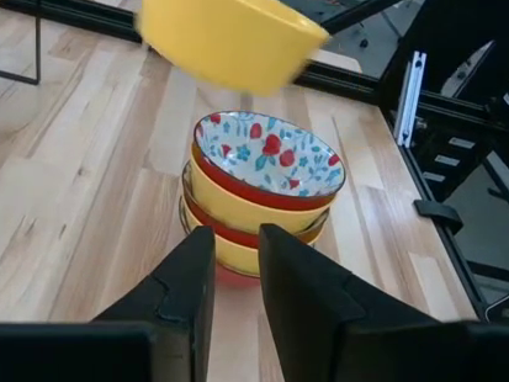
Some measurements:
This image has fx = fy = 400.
Q: What is the fingertip distance to the yellow top bowl near (x=243, y=215)? Round it.
A: 0.17 metres
